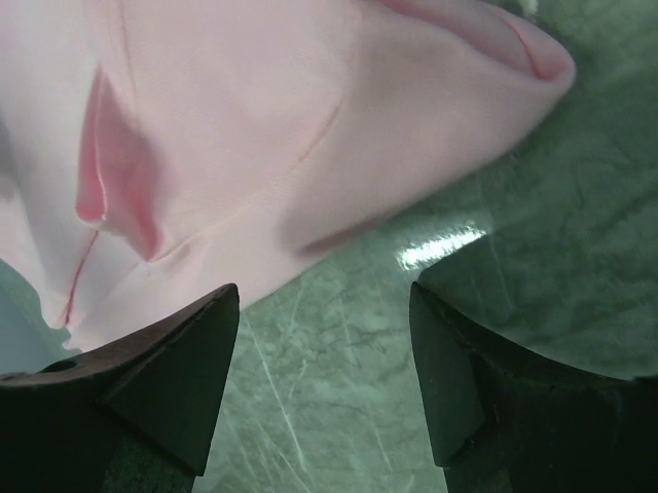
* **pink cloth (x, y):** (258, 135)
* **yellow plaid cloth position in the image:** not visible
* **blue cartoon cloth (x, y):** no blue cartoon cloth visible
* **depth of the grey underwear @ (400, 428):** grey underwear not visible
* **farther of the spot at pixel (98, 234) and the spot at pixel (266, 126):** the spot at pixel (98, 234)
